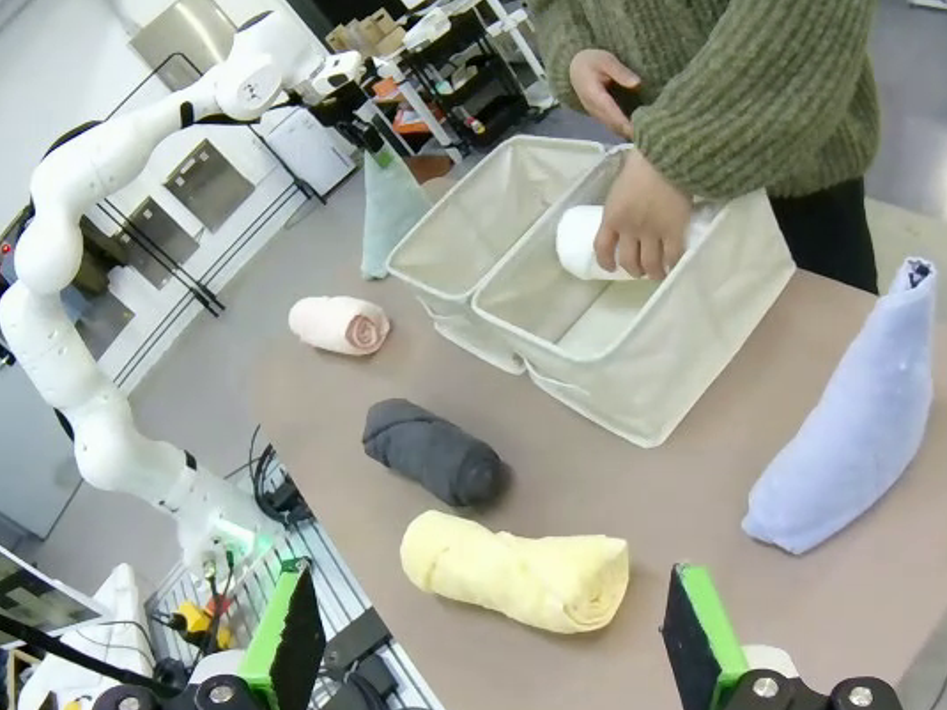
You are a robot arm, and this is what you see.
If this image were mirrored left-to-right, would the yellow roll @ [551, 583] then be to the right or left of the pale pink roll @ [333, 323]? left
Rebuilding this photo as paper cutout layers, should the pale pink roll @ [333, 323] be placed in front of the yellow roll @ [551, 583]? no
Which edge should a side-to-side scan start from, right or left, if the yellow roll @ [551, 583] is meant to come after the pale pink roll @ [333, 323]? left
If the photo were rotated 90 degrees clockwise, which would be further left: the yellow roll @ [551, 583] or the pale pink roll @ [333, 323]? the yellow roll
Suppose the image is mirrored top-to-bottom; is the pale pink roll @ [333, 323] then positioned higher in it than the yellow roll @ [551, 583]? no
